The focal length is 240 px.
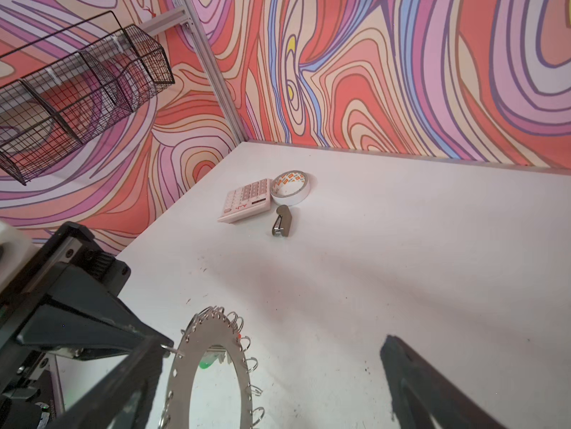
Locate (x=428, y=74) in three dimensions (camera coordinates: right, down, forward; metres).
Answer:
(0.252, -0.234, 0.446)

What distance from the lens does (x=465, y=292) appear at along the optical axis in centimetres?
31.7

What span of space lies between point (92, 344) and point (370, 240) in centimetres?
37.6

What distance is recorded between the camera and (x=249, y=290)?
41.3 centimetres

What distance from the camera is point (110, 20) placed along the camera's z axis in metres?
0.53

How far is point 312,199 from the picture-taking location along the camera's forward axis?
52.4cm

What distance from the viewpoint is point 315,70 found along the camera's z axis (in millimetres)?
565

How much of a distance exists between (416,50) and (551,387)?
18.10 inches

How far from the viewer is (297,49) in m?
0.56

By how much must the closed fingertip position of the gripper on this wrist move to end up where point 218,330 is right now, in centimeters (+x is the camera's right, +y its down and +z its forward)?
(-5.0, 4.3, 10.9)

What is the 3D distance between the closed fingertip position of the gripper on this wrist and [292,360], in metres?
0.26

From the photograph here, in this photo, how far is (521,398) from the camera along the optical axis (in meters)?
0.24

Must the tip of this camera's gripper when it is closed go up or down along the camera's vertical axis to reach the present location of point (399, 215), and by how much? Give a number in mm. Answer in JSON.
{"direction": "up", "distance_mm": 49}

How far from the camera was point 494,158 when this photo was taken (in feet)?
1.52

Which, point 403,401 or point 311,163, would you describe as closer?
point 403,401

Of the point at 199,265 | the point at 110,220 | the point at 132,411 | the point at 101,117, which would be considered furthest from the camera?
the point at 110,220

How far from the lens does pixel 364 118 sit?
22.36 inches

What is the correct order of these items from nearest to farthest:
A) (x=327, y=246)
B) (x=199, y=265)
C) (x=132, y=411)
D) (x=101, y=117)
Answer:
1. (x=132, y=411)
2. (x=327, y=246)
3. (x=199, y=265)
4. (x=101, y=117)

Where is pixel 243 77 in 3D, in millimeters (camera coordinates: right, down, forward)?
(-128, -384, 707)

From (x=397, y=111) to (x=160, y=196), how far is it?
0.67m

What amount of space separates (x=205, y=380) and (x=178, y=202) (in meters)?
0.49

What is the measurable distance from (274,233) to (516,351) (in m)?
0.34

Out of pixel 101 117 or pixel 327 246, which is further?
pixel 101 117

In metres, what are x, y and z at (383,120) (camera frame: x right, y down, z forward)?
(0.214, -0.193, 0.543)

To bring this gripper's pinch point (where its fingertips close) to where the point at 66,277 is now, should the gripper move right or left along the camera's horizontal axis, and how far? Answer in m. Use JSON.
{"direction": "left", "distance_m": 0.132}

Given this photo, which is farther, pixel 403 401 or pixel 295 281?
pixel 295 281

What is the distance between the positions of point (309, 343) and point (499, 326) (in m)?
0.21
